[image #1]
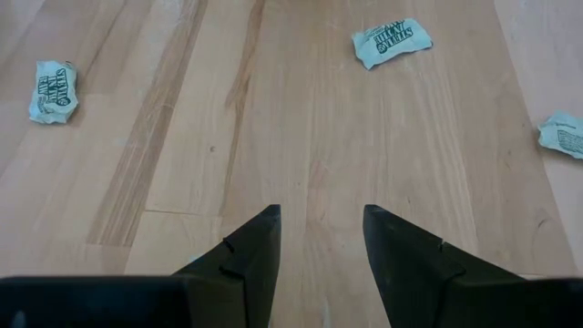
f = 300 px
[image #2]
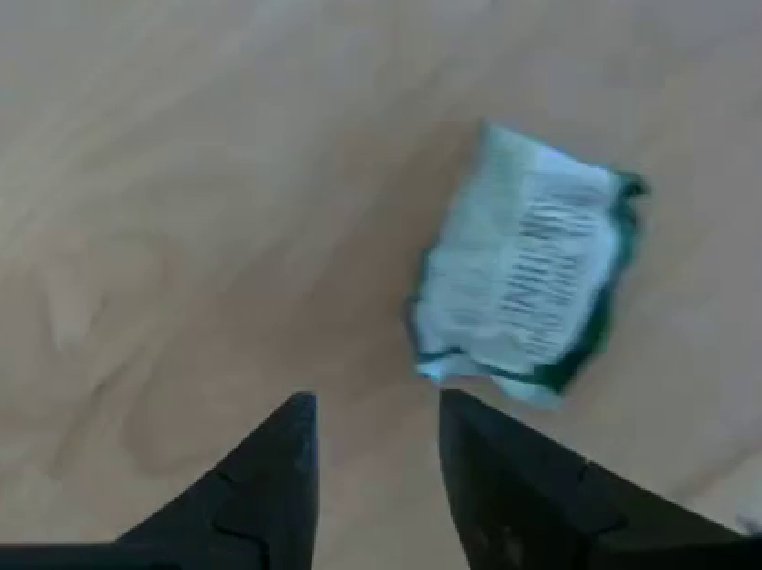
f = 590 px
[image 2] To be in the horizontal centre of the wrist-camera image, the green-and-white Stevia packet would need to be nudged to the left.
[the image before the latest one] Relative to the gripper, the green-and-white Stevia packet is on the left.
